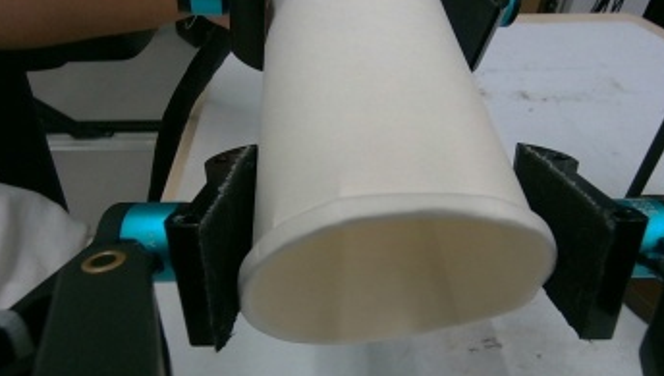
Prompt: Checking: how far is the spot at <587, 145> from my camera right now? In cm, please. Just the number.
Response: 30.5

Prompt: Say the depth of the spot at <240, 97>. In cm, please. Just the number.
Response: 36.8

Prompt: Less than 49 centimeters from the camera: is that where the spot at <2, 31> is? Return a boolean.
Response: True

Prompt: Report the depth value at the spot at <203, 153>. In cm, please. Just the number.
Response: 30.4

